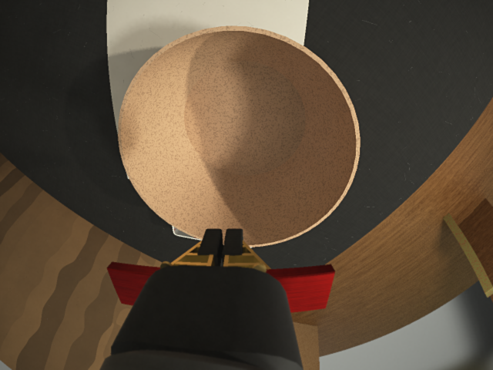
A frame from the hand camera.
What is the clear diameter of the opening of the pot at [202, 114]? 0.209 meters
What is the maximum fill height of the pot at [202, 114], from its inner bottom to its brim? 0.103 meters
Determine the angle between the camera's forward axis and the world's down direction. 36 degrees
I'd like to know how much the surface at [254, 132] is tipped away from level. 0 degrees
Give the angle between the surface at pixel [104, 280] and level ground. 90 degrees
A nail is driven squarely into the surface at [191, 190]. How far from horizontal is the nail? 15 degrees
